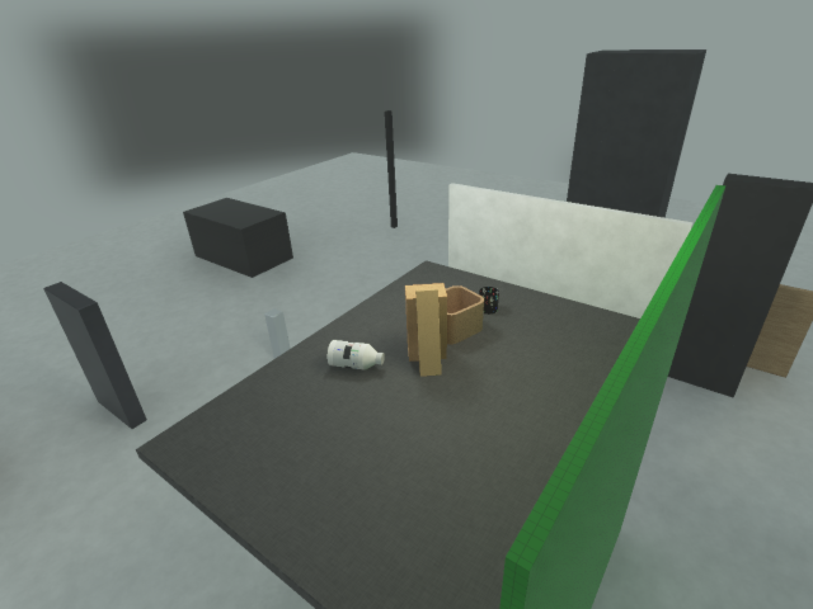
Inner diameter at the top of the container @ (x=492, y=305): 0.056 metres
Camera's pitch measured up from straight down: 60 degrees
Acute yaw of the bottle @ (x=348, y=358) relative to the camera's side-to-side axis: 14 degrees
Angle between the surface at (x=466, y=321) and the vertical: 0 degrees
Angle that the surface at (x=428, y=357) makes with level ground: 72 degrees
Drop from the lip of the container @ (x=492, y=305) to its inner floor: 0.061 metres
